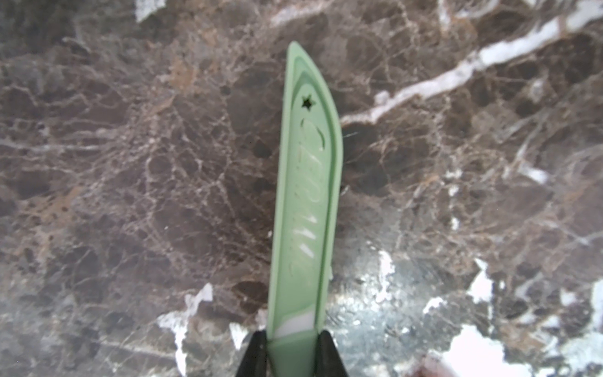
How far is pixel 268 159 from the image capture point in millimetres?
89

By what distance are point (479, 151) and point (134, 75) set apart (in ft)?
0.377

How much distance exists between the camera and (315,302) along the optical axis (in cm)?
8.5

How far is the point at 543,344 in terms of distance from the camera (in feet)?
0.354

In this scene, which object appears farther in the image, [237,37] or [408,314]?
[408,314]

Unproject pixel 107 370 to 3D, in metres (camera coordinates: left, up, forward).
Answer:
(0.082, -0.071, 0.105)

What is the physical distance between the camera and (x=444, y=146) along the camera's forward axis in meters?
0.090

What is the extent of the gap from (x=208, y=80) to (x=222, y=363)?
10.2 centimetres

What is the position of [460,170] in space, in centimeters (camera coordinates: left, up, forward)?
(-5.4, 0.6, 9.2)

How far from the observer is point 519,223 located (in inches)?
3.82

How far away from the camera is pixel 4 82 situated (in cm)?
8.1

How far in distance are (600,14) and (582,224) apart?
6.3 cm

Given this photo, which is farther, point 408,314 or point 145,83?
point 408,314

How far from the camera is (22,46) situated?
8.0 cm

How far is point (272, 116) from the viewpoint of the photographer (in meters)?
0.086

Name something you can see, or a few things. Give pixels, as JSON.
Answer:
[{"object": "mint-green knife", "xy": [307, 190]}]
